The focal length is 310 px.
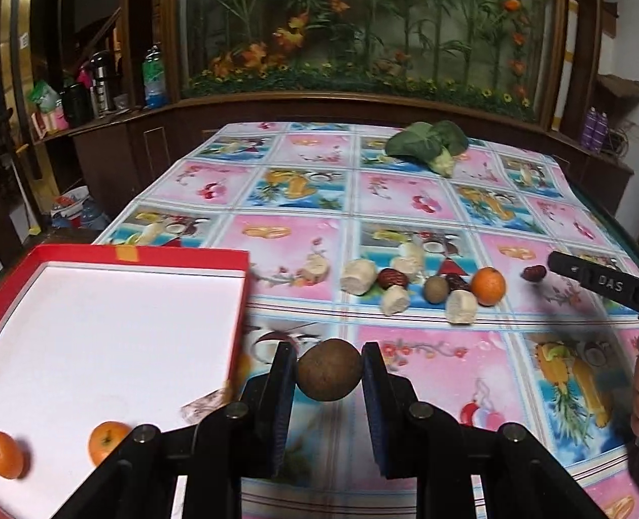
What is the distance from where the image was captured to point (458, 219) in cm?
35.9

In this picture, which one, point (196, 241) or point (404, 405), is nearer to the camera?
point (404, 405)

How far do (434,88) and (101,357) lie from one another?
1.446 metres

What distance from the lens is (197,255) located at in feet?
0.841

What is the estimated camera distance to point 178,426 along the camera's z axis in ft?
0.508

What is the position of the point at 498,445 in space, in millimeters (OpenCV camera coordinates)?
(43, 45, 57)

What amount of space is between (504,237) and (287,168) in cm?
32.7

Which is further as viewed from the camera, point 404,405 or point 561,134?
point 561,134

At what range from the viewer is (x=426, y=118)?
1.179m

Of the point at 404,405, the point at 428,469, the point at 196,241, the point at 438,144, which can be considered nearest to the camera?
the point at 428,469

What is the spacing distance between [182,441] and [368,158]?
20.19 inches

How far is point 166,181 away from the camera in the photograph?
41.8 centimetres

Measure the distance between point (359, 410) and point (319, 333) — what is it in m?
0.068

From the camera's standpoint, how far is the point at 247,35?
1085 mm

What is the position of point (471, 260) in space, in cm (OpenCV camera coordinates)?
(15.7, 0.0, 29.7)

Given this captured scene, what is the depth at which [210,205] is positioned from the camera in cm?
37.7

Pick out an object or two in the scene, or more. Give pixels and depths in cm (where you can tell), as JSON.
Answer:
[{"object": "red box", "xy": [240, 302]}, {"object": "round brown fruit", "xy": [329, 369], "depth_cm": 9.8}]

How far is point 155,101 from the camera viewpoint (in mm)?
1179
